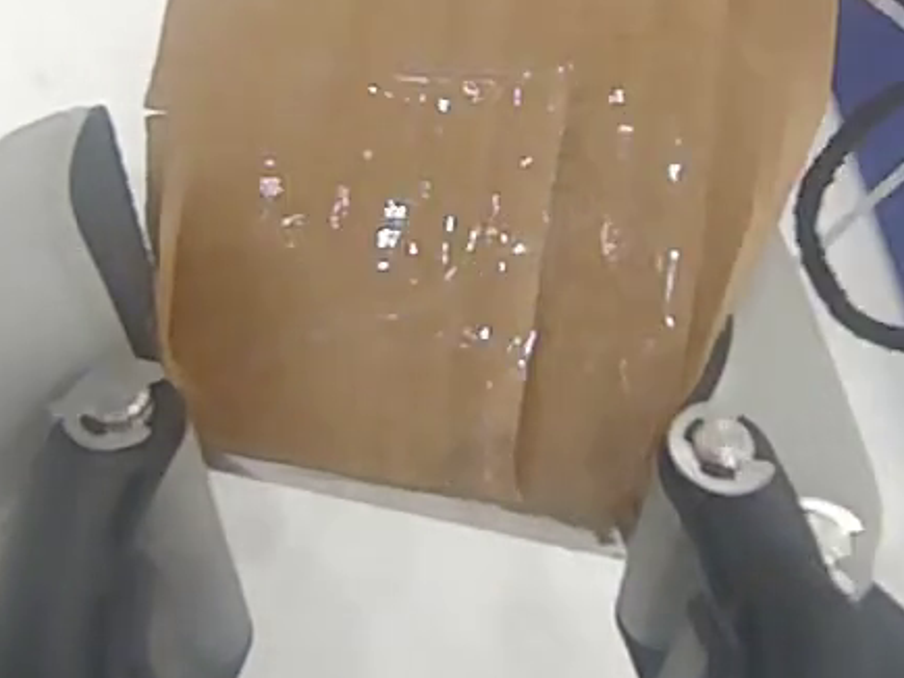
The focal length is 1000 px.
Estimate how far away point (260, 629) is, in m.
0.241
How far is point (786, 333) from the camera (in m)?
0.108
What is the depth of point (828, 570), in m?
0.083
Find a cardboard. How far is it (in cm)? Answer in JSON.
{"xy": [489, 111], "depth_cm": 11.3}
